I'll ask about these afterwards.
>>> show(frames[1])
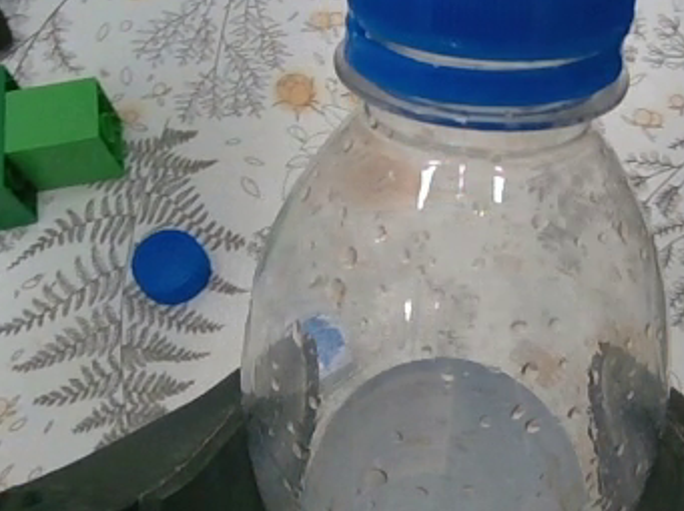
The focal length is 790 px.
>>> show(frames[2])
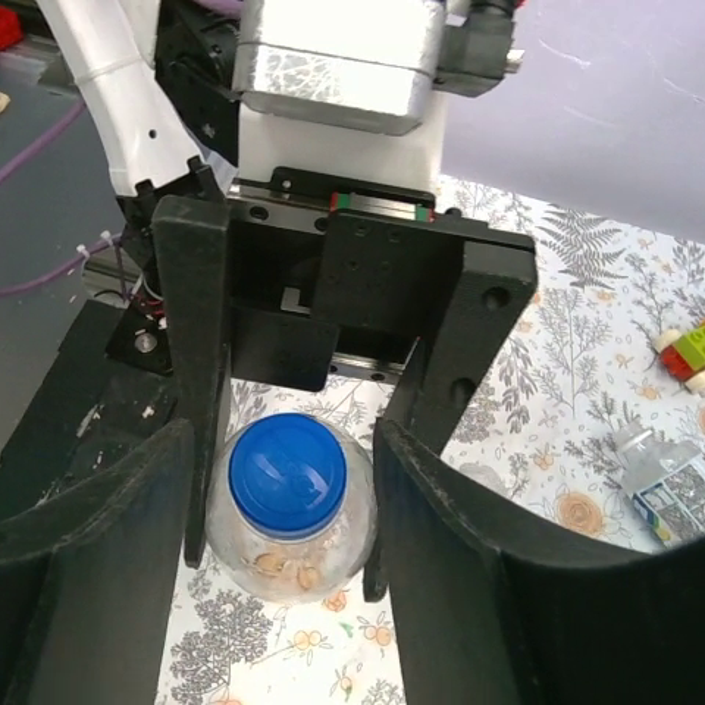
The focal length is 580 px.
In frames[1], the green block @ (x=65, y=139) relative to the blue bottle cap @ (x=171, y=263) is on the left.
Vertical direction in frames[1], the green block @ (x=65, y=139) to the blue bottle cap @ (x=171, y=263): down.
